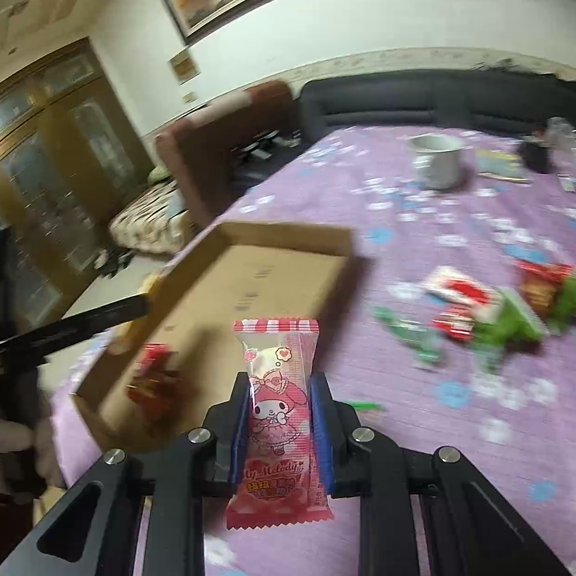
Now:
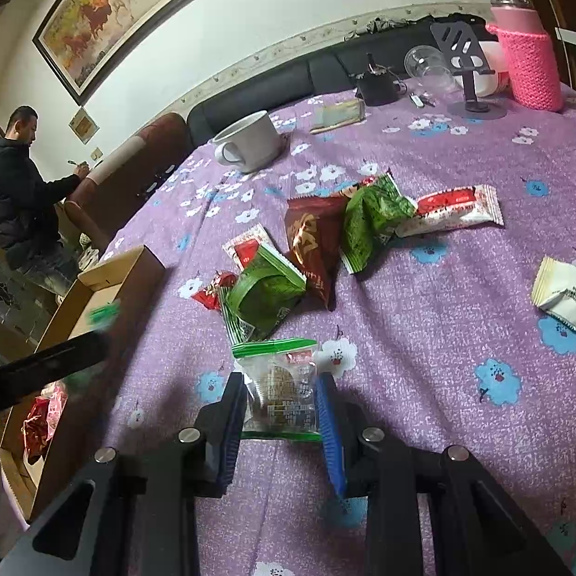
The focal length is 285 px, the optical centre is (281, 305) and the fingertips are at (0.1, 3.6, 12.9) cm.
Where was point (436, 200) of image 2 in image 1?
out of view
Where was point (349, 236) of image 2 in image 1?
[559, 308]
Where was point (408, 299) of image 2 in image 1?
out of view
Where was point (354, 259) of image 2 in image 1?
[553, 323]
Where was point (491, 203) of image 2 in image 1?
out of view
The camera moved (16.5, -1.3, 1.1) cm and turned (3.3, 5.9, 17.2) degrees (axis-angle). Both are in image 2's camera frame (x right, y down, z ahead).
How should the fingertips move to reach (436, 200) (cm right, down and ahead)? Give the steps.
In image 1: out of view, so can't triangulate
Depth ≈ 15.5 cm
Right of the camera ≈ 10.0 cm
Down from the camera ≈ -6.8 cm
From the fingertips = (right, down, depth) - fingertips = (10.0, -6.8, 15.5) - (0.1, 3.6, 12.9) = (9.9, -10.4, 2.6) cm
Is that point where the fingertips would close? no
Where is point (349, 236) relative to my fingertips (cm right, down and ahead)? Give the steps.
In image 1: (559, 308)
Lens distortion: too large to triangulate
Depth ≈ 16.3 cm
Right of the camera ≈ 4.1 cm
Down from the camera ≈ -4.1 cm
From the fingertips = (right, down, depth) - fingertips = (4.1, -4.1, 16.3) - (0.1, 3.6, 12.9) = (4.0, -7.7, 3.4) cm
Is that point where the fingertips would close? no
